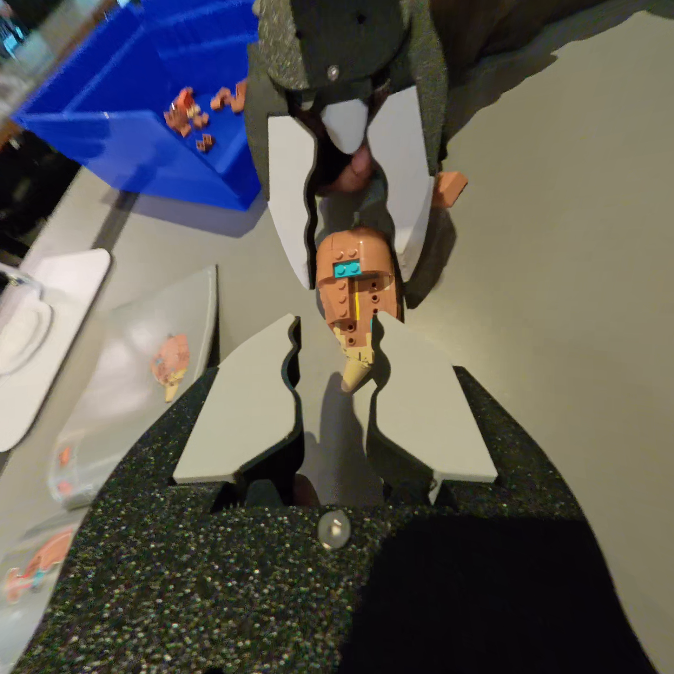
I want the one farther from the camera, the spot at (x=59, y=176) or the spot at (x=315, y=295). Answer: The spot at (x=59, y=176).
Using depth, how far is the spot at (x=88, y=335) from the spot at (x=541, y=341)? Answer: It's about 393 mm.
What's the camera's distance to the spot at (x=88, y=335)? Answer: The camera is 292 mm from the spot at (x=88, y=335).
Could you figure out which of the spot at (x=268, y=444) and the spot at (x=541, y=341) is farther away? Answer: I'd go with the spot at (x=541, y=341).
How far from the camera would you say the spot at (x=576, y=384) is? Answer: I'd say 143 mm.
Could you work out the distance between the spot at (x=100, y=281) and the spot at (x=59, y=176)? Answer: They're about 1964 mm apart.
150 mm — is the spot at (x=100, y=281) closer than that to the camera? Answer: no
